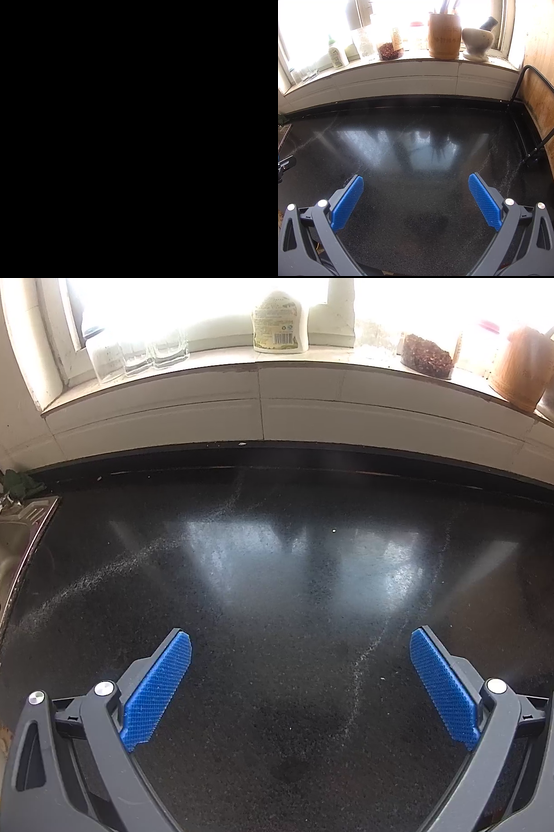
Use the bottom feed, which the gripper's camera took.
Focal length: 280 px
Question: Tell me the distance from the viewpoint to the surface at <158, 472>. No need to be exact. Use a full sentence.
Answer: Measured from the camera, the surface at <158, 472> is 45 cm away.

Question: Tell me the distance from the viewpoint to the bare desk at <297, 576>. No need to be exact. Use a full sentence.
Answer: Measured from the camera, the bare desk at <297, 576> is 33 cm away.

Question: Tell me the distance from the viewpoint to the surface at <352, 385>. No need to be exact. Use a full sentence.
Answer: Measured from the camera, the surface at <352, 385> is 31 cm away.

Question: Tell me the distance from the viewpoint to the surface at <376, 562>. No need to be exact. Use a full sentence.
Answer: Measured from the camera, the surface at <376, 562> is 33 cm away.

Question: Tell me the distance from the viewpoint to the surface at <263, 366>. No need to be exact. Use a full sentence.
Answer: Measured from the camera, the surface at <263, 366> is 30 cm away.

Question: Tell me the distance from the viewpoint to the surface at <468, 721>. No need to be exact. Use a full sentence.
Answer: Measured from the camera, the surface at <468, 721> is 5 cm away.

